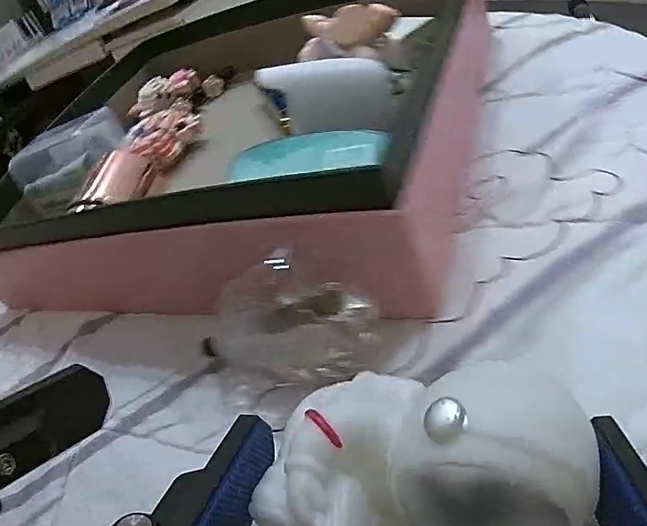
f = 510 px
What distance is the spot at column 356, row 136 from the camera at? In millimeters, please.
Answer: roughly 181 millimeters
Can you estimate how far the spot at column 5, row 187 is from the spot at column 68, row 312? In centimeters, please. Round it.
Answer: roughly 11 centimeters
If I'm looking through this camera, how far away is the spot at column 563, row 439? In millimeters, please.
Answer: roughly 76 millimeters
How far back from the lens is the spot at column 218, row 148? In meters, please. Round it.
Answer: roughly 0.30 meters
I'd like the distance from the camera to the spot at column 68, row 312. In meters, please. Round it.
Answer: roughly 0.25 meters
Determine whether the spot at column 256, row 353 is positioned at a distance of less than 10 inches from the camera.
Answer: yes
